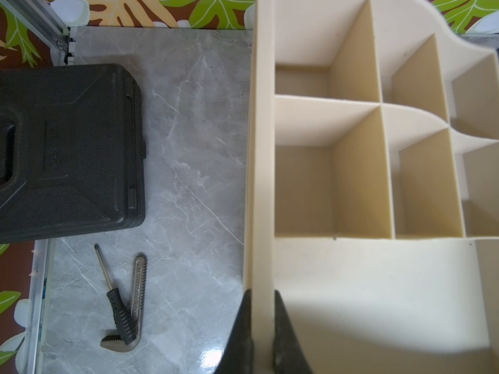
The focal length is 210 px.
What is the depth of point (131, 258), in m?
0.33
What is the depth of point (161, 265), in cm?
33.2
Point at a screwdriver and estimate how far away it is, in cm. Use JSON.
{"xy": [125, 322], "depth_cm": 29.7}
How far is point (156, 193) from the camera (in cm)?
35.0
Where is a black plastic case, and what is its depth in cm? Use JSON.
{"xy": [65, 113], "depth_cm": 29.5}
